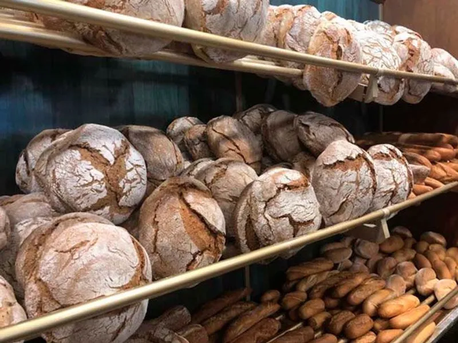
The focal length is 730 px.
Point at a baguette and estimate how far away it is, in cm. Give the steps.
Position in the image: (219, 304)
Opposite edges: (191, 321), (249, 288)
Span in the image = √((249 - 191)² + (321 - 288)²) = 67 px
True span ≈ 19.9 cm
Depth = focal length · true span / span in the image = 730 · 19.9 / 67 = 216.8 cm
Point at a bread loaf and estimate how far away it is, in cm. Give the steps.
Position in the image: (184, 227)
Opposite edges: (178, 272), (184, 176)
Span in the image = √((184 - 178)² + (272 - 176)²) = 96 px
True span ≈ 21.9 cm
Depth = focal length · true span / span in the image = 730 · 21.9 / 96 = 166.5 cm
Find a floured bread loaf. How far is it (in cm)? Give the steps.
Position in the image: (93, 173)
Opposite edges: (37, 162), (146, 184)
Span in the image = √((146 - 37)² + (184 - 162)²) = 111 px
True span ≈ 24.6 cm
Depth = focal length · true span / span in the image = 730 · 24.6 / 111 = 161.8 cm
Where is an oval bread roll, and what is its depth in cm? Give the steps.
Position in the image: (398, 306)
Opposite edges: (378, 312), (418, 298)
Span in the image = √((418 - 378)² + (312 - 298)²) = 42 px
True span ≈ 13.9 cm
Depth = focal length · true span / span in the image = 730 · 13.9 / 42 = 241.6 cm
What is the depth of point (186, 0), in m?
1.656
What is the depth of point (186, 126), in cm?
206.2
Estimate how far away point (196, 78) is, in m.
2.205
